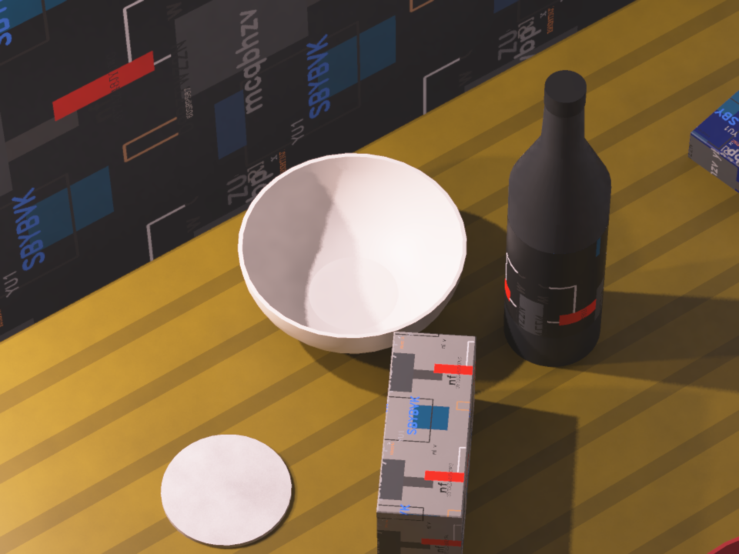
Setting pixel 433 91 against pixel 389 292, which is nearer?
pixel 389 292

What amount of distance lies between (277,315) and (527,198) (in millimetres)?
227

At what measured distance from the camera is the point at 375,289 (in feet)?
8.813

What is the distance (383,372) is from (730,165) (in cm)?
33.2

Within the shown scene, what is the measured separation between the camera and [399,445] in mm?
2504

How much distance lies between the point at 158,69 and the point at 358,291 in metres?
0.392

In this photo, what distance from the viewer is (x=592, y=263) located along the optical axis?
100.42 inches

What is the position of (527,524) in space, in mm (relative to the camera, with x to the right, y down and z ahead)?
(119, 186, 2564)

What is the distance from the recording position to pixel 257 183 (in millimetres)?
3198

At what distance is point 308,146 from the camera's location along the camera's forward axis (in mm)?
3204

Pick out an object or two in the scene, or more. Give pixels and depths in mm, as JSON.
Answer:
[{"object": "coaster", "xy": [225, 491], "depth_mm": 2579}, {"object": "bottle", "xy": [556, 235], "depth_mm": 2505}]

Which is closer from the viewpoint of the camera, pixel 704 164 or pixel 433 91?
pixel 704 164

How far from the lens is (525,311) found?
2598 millimetres

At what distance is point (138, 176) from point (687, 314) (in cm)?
62.1

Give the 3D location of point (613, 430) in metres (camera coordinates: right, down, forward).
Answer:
(0.188, 0.118, 2.612)

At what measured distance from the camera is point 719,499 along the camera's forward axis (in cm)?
257.4

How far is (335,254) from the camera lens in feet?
8.875

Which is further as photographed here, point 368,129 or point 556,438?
point 368,129
